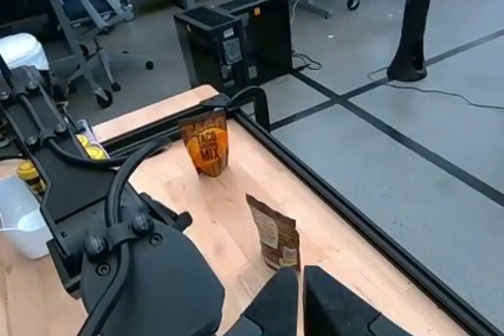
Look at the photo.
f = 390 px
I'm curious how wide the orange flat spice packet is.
7.1 centimeters.
